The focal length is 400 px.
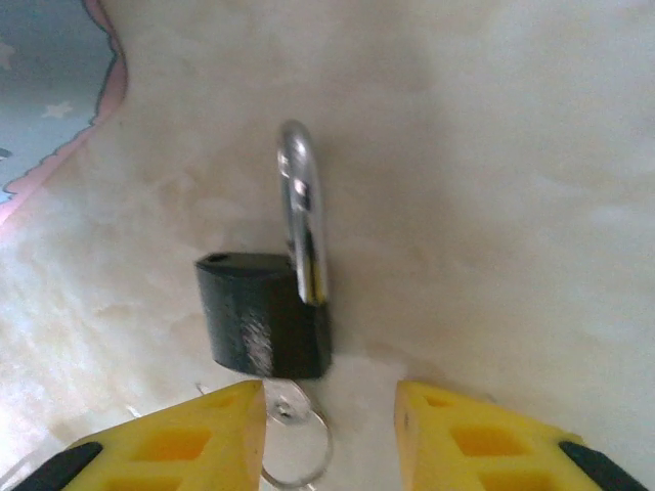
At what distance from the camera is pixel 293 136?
0.267 feet

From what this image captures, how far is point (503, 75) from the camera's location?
6.6 centimetres

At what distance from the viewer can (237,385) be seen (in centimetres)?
8.7

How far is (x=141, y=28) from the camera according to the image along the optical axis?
0.321ft

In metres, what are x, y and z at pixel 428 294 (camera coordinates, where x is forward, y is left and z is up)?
(0.085, -0.021, -0.009)

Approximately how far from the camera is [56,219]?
0.143 m

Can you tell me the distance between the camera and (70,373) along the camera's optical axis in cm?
18.0

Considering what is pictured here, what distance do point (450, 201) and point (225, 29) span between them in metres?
0.061

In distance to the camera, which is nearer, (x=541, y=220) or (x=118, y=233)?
(x=541, y=220)

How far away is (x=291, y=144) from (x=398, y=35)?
0.092 ft

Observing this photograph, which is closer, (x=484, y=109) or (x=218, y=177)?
(x=484, y=109)

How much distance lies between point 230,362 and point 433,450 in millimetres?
56

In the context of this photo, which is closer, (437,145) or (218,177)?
(437,145)

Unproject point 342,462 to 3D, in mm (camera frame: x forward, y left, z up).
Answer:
(114, -4, -61)

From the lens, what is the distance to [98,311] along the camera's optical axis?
15.0 centimetres

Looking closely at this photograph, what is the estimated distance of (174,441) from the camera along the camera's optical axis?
7.2 centimetres
